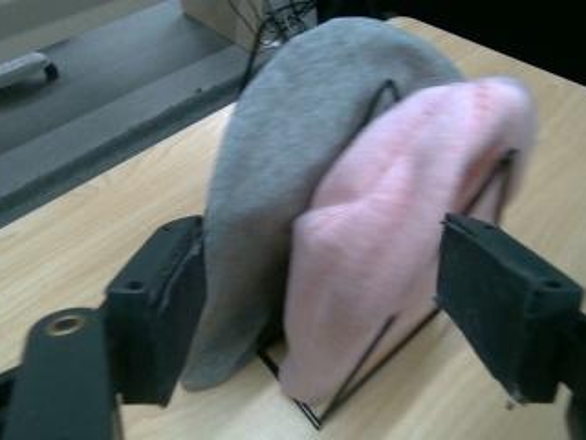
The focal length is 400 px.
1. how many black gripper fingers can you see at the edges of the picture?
two fingers
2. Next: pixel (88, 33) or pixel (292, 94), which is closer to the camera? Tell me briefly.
Going with pixel (292, 94).
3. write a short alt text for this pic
soft grey and pink fabric items propped on a black wire rack on a light wooden table.
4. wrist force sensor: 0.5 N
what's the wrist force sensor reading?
0.5 N
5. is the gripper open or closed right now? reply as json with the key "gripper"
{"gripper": "open"}
